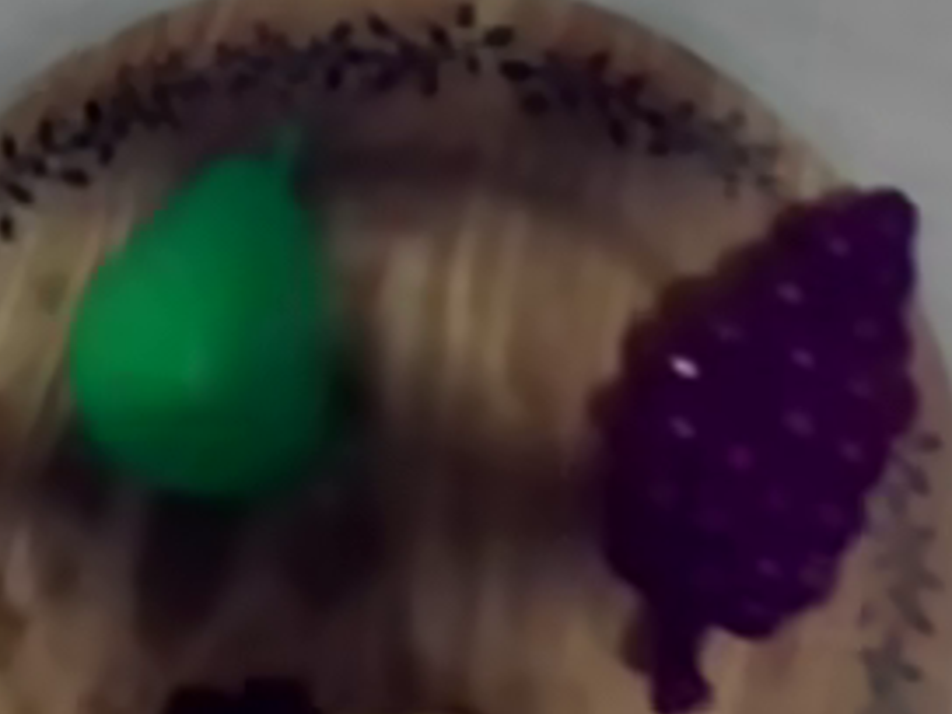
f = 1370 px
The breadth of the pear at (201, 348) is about 63 millimetres.
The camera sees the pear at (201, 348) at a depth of 314 millimetres.
